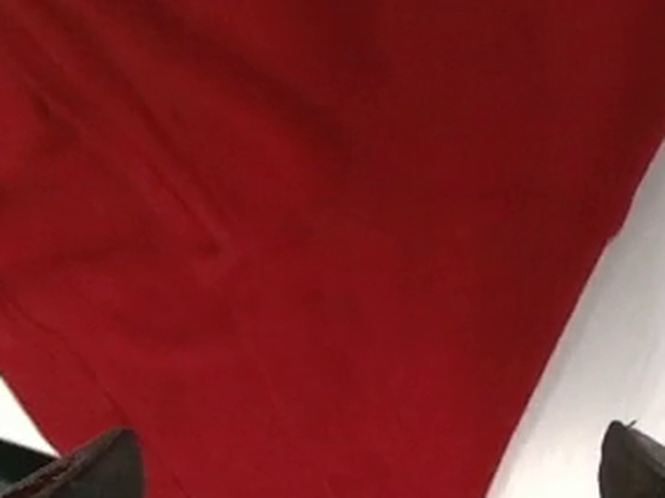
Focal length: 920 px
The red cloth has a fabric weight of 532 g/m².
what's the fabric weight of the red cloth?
The red cloth's fabric weight is 532 g/m².
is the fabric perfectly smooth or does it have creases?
It has some soft creases, mostly toward the left side.
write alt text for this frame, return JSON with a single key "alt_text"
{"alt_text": "Close-up of a red cloth on a white surface, with dark gripper tips at the bottom corners."}
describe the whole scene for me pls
A red cloth with soft creases fills most of the view, lying over a white surface that shows along the right side and at the lower left. Dark, blurry gripper tips poke in at the two bottom corners, and there's a small dark patch at the lower left edge.
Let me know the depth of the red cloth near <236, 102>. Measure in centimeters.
19.3
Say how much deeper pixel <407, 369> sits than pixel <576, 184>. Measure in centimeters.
2.8
